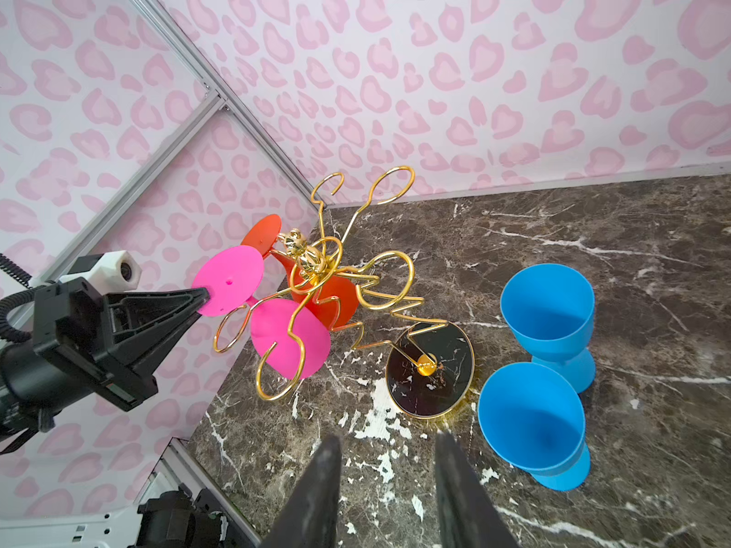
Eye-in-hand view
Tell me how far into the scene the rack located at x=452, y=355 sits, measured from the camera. I'd estimate 47.6 cm.
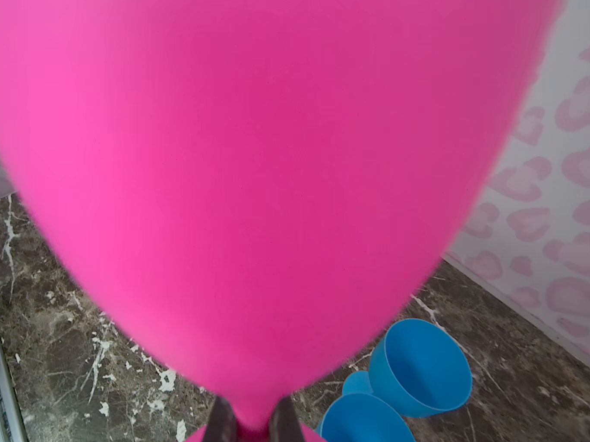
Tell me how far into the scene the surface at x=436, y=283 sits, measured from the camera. I'd estimate 58.8 cm.
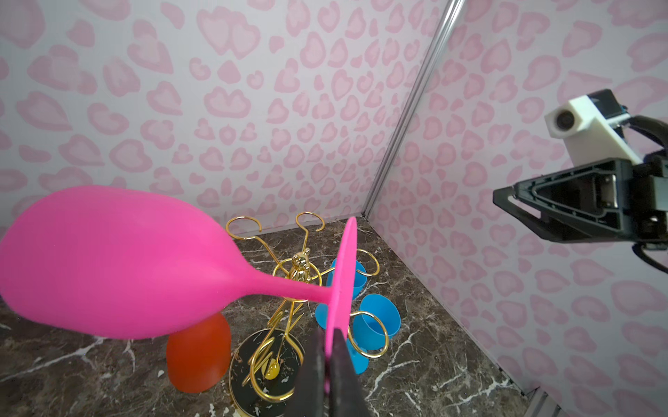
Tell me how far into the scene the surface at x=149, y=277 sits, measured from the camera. I'd estimate 11.0 cm.
